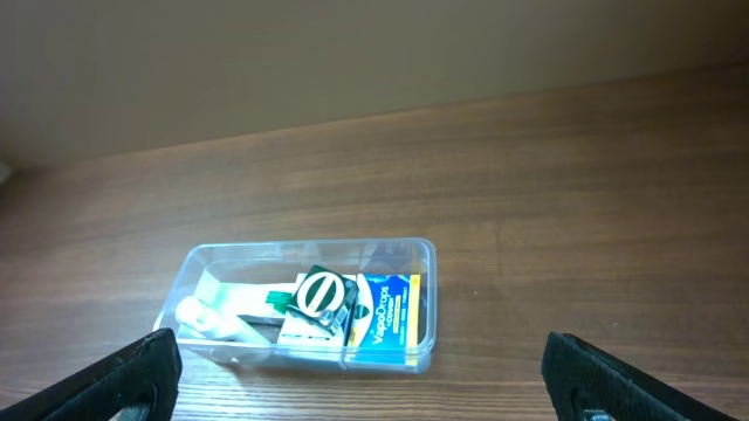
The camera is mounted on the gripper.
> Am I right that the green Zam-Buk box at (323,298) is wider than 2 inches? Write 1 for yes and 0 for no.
1
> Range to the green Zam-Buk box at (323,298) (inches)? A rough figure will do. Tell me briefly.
That's 17 inches.
